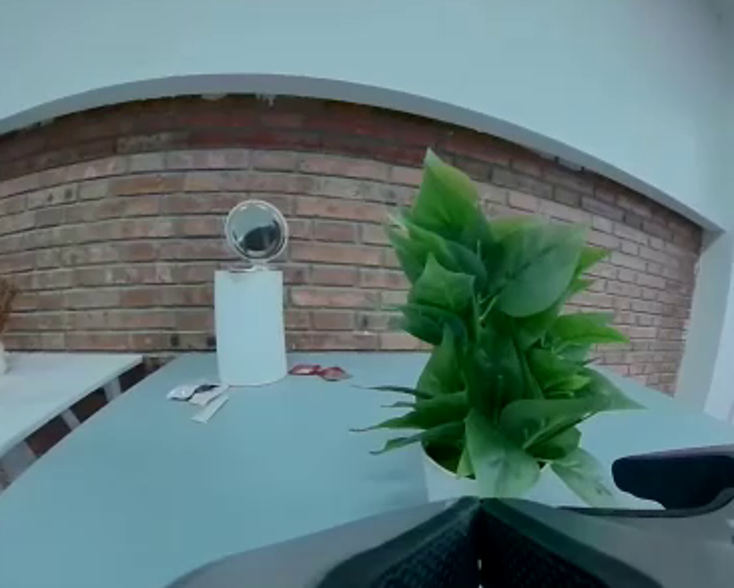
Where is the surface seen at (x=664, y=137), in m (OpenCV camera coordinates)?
(1.009, -0.662, 0.735)

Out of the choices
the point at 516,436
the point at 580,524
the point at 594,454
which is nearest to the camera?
the point at 580,524

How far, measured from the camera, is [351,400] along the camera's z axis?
20.05 inches

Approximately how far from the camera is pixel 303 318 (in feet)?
2.692

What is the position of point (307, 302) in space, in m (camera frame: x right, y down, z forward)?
(-0.153, 0.019, 0.821)

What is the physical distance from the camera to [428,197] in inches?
7.34

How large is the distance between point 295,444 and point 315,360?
37.0 centimetres

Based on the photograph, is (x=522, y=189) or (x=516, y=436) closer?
(x=516, y=436)

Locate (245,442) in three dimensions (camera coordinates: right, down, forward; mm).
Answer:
(-167, 182, 375)

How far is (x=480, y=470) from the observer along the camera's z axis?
0.127 meters

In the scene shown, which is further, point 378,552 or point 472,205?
point 472,205

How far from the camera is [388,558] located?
0.187ft

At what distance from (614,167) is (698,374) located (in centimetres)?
112.9

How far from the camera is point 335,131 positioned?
0.800m

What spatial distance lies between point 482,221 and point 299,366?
0.591 m

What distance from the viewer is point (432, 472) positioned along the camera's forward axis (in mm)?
191

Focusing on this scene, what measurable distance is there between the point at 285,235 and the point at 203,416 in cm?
38.1

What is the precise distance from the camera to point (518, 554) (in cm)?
5.9

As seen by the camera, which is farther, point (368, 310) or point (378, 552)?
point (368, 310)

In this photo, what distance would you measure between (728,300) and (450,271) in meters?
1.648

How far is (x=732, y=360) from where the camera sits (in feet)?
2.512

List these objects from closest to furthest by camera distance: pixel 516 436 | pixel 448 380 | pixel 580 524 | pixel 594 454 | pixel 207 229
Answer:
pixel 580 524, pixel 516 436, pixel 448 380, pixel 594 454, pixel 207 229

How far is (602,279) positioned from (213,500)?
121.4 centimetres
